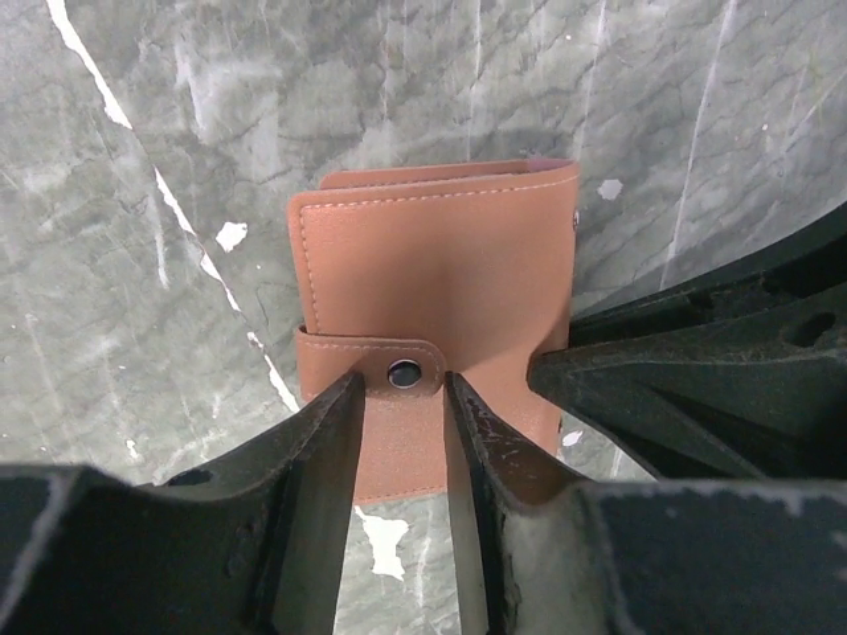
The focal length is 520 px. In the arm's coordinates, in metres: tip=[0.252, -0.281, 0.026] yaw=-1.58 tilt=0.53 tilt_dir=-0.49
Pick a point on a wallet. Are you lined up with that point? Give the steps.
Wallet: at (437, 267)
Spot straight below the gripper: (424, 381)
Gap right in the picture ≈ 0.004 m
Gap up in the picture ≈ 0.035 m
Picture right, in the arm's axes = (cos(yaw), sin(yaw)) = (cos(-1.58), sin(-1.58)) = (-0.009, -1.000)
Picture up, in the arm's axes = (-sin(yaw), cos(yaw)) = (1.000, -0.009)
Move = gap right · picture right + gap up · picture up = 0.004 · (-0.009, -1.000) + 0.035 · (1.000, -0.009) = (0.035, -0.004) m
New position = tip + move = (0.252, -0.281) + (0.035, -0.004) = (0.287, -0.285) m
Distance to move = √(0.035² + (-0.004)²) = 0.035 m
Lined up (within 0.02 m)? 0.035 ≥ 0.02, so no
